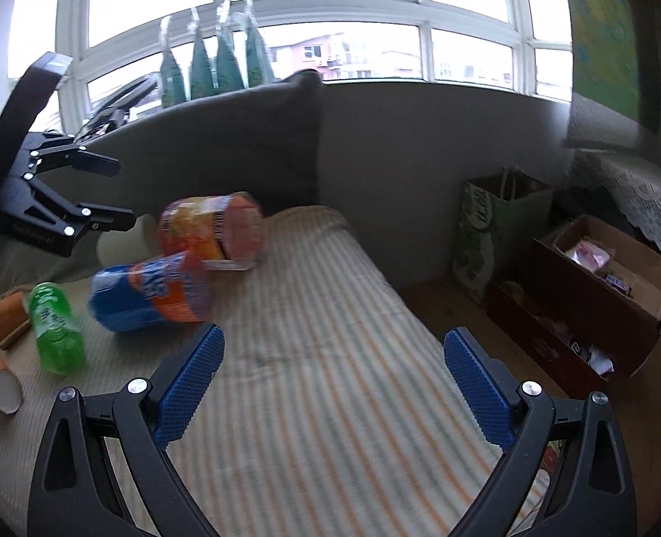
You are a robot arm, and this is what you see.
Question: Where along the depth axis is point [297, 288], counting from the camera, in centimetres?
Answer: 26.0 centimetres

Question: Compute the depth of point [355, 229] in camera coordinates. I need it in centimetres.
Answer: 48.8 centimetres

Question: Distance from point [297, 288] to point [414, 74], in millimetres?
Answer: 1297 millimetres

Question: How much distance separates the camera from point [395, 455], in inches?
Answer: 5.1 inches

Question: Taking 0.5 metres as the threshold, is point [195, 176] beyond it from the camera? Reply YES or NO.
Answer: NO

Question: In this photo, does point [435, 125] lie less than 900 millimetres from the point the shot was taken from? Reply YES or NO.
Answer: YES

